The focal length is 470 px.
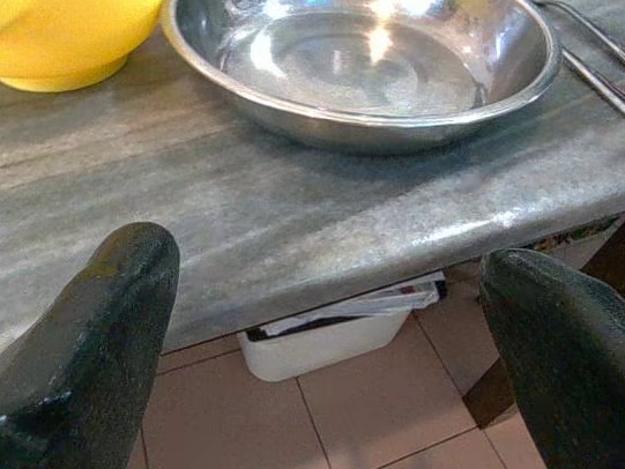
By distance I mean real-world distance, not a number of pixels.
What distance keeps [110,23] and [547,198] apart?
0.174 meters

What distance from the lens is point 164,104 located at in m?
0.192

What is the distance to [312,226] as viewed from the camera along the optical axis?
158mm

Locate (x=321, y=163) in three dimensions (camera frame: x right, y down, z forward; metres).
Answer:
(0.003, -0.027, 0.177)

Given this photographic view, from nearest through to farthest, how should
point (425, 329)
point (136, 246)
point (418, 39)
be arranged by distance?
point (136, 246) → point (418, 39) → point (425, 329)

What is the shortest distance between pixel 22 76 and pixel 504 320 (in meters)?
0.180

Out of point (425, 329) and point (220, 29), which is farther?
point (425, 329)

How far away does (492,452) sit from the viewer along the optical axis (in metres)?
0.809

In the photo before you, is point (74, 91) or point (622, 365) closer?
point (622, 365)

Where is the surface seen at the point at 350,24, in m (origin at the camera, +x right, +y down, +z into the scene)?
(0.019, -0.107, 0.238)

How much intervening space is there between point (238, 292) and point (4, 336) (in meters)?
0.065

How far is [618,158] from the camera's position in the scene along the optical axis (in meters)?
0.194

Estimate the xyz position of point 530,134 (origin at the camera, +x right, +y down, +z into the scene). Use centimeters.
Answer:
(9.3, -4.2, 20.0)

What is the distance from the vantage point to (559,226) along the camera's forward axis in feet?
0.593

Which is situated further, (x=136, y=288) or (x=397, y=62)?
(x=397, y=62)

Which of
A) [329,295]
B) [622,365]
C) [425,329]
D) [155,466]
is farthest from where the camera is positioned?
[425,329]

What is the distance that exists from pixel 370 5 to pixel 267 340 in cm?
54.3

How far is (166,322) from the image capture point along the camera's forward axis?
9.5 cm

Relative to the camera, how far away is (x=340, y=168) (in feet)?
0.578

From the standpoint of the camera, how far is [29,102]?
18.6 centimetres

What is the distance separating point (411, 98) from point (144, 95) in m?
0.116

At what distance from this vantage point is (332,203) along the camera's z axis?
165 millimetres

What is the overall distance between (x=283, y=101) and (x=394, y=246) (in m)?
0.059
